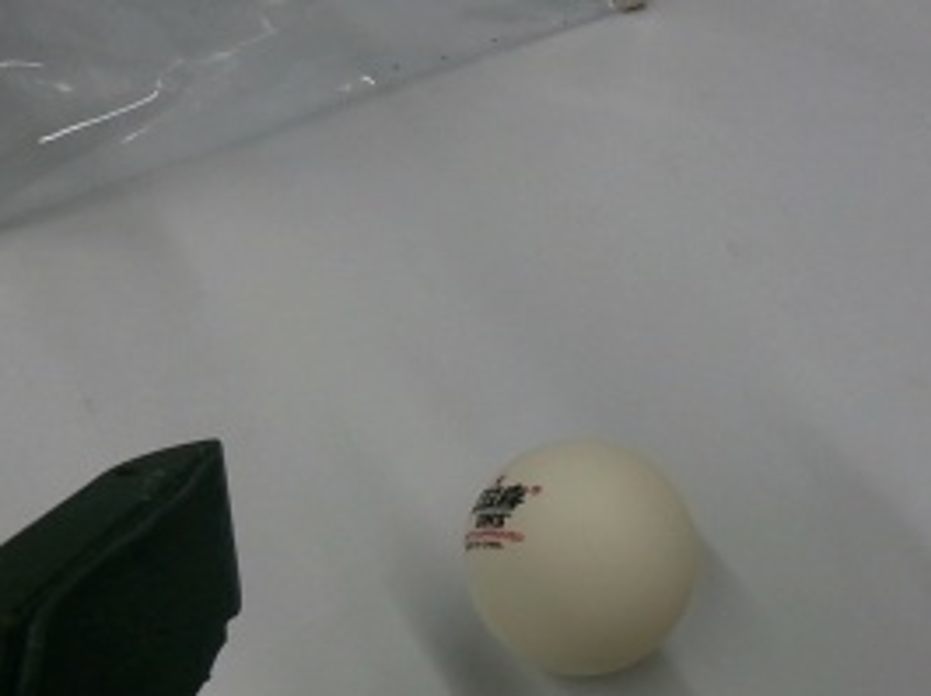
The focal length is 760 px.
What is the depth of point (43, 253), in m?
0.188
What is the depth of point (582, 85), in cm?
23.0
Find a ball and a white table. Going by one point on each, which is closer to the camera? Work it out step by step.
Ball: at (579, 557), depth ≈ 11.3 cm
White table: at (852, 264), depth ≈ 19.4 cm
Compare the depths: 11.3 < 19.4
Closer to the camera: ball
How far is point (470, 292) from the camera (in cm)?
18.5
